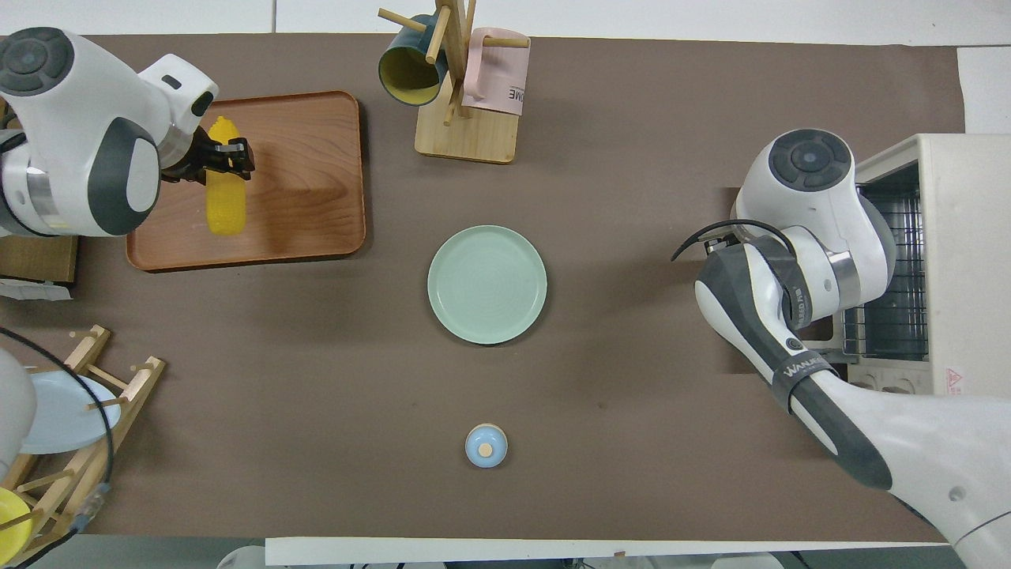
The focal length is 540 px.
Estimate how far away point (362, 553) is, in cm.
81.6
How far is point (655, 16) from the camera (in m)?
0.891
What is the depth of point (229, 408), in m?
0.832
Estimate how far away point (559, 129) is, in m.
0.880
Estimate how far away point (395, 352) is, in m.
0.844
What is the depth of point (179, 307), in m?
0.845
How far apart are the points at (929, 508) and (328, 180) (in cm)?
81.7
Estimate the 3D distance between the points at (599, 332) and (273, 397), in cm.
51.2
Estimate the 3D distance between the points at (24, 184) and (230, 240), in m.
0.378
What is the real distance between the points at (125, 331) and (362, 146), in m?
0.468
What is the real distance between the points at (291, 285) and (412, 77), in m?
0.368
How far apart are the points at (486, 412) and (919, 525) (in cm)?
68.0
